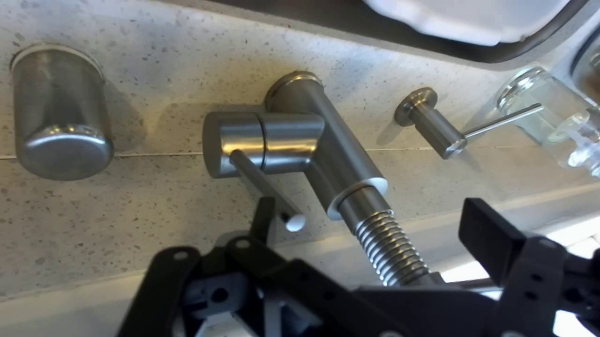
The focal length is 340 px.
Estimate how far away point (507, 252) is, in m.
0.125
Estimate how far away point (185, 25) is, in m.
0.215
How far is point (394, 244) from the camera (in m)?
0.206
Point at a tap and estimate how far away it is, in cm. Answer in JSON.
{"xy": [338, 145], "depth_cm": 24.0}
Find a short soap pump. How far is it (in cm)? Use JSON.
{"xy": [436, 121], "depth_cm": 36.1}
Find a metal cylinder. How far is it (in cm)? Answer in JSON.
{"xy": [63, 117], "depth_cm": 17.0}
